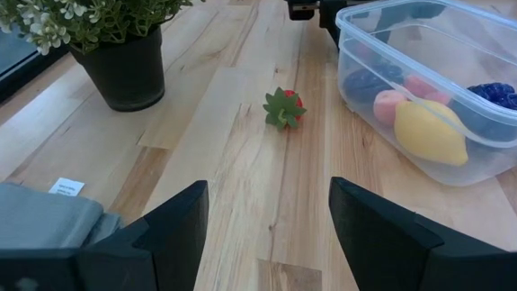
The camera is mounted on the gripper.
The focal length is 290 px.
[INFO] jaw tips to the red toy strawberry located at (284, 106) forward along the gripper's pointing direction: 16.1 cm
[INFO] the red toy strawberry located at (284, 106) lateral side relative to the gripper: right
